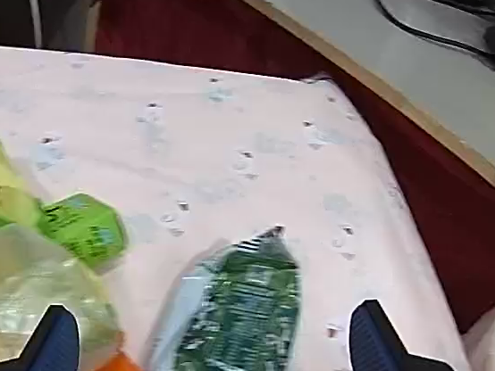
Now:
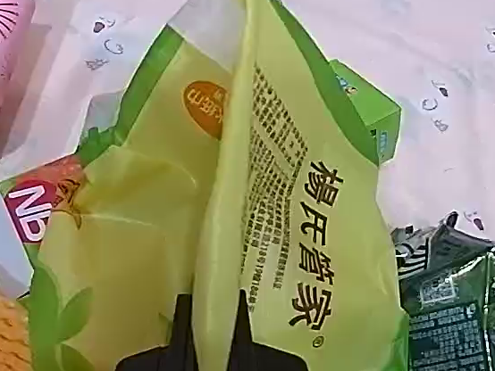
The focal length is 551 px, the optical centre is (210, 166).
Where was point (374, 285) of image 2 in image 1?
hidden
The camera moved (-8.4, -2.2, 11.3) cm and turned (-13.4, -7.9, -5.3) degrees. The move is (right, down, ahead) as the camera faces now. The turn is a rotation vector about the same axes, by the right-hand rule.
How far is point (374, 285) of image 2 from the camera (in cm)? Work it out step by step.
In image 1: hidden, so can't triangulate
Depth by eye ~ 15.4 cm
